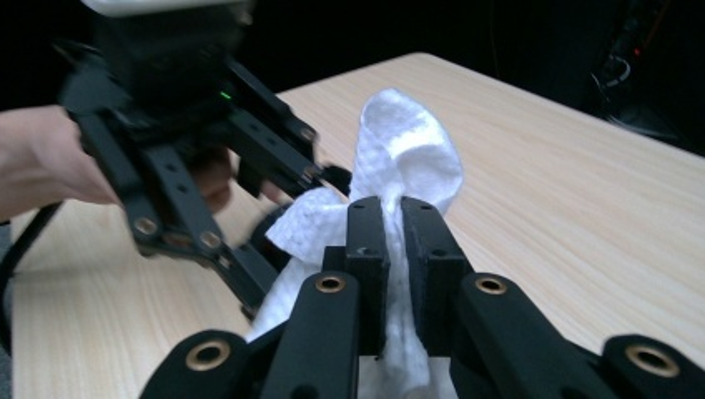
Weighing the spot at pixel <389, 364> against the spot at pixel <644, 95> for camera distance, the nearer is the spot at pixel <389, 364>.
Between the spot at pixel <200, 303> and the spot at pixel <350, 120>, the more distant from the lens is the spot at pixel <350, 120>.
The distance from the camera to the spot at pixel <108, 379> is 21.8 centimetres.
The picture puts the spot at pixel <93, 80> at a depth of 14.5 centimetres.
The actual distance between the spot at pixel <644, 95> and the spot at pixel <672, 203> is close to 163.4 centimetres.
